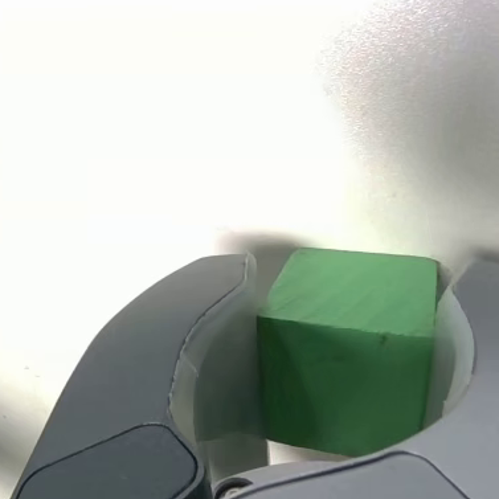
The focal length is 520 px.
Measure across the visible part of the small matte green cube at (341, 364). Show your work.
Actual span ≈ 5.3 cm
Edges: (335, 451), (351, 252)
Span in pixels = sqrt((351 - 335)^2 + (451 - 252)^2) = 200 px
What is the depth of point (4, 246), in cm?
18.9
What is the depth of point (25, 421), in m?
0.243
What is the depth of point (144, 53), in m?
0.137
